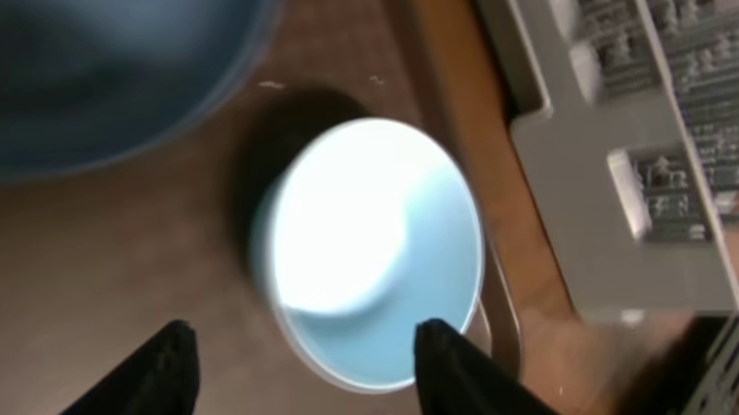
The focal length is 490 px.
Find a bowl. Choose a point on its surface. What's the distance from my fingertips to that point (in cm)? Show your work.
Where the fingertips would meet: at (297, 344), depth ≈ 9.5 cm
Bowl: at (369, 247), depth ≈ 26.6 cm
Ahead = object depth − fingertip depth = 26.6 − 9.5 = 17.1 cm
Right of the fingertips ≈ 3.8 cm
Down from the fingertips ≈ 0.7 cm
Straight-line distance = √(ahead² + right² + down²) = √(17.1² + 3.8² + 0.7²) = 17.5 cm
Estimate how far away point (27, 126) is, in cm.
18.6
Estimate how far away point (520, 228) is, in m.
0.34
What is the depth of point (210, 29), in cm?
21.7
